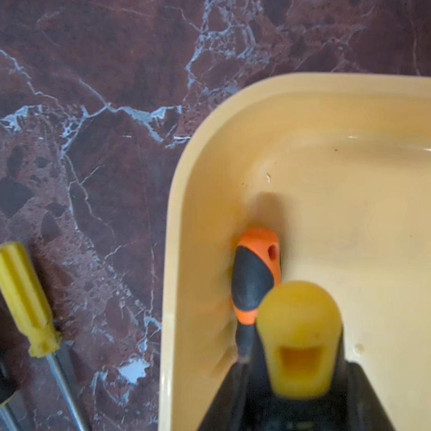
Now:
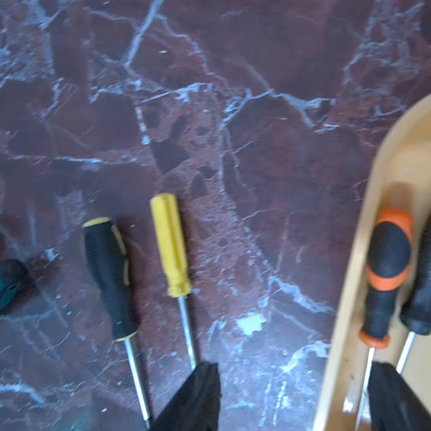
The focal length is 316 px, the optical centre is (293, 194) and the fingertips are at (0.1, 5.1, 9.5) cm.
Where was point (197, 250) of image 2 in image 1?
[62, 298]
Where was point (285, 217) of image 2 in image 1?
[149, 250]
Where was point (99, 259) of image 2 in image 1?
out of view
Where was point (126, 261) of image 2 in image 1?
out of view
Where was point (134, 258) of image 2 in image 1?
out of view
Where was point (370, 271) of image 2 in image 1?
[233, 304]
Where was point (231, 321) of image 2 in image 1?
[113, 370]
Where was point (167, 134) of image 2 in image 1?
[4, 171]
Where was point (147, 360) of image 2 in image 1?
[34, 423]
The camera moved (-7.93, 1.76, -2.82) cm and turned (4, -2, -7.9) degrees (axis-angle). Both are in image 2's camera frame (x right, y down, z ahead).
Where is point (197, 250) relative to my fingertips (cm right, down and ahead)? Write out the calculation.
In image 1: (62, 298)
Lens distortion: small
Without the rotation = (62, 298) rotated by (-4, 2, 7.9) degrees = (60, 288)
Disparity in x = 60 − 197 = -137 px
Pixels from centre = 60 − 293 = -233 px
Depth = (focal length × move right − pixels from centre × move ahead) ÷ disparity = (316 × (-7.93) − (-233) × (-2.82)) ÷ (-137) = (-2505.88 − 657.06) ÷ (-137) = -3162.94 ÷ (-137) = 23.1 cm
Right of the camera ≈ -7.1 cm
Down from the camera ≈ 3.8 cm
From the fingertips = (right, down, depth) − fingertips = (-7.1, 3.8, 23.1) − (0.1, 5.1, 9.5) = (-7.2, -1.3, 13.6) cm
Would closing now pinch that exact spot? no
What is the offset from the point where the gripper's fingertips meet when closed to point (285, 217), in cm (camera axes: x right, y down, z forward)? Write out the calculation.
In image 1: (149, 250)
Lens distortion: small
Without the rotation = (149, 250) rotated by (-4, 2, 7.9) degrees = (153, 252)
Disparity in x = 153 − 285 = -132 px
Pixels from centre = 153 − 293 = -140 px
Depth = (focal length × move right − pixels from centre × move ahead) ÷ disparity = (316 × (-7.93) − (-140) × (-2.82)) ÷ (-132) = (-2505.88 − 394.8) ÷ (-132) = -2900.68 ÷ (-132) = 22.0 cm
Right of the camera = (x − centre x) × depth ÷ focal length = (285 − 293) × 22.0 ÷ 316 = -0.6 cm
Down from the camera = (y − centre y) × depth ÷ focal length = (217 − 194) × 22.0 ÷ 316 = 1.6 cm
From the fingertips = (right, down, depth) − fingertips = (-0.6, 1.6, 22.0) − (0.1, 5.1, 9.5) = (-0.7, -3.5, 12.5) cm
Would closing now pinch that exact spot? no
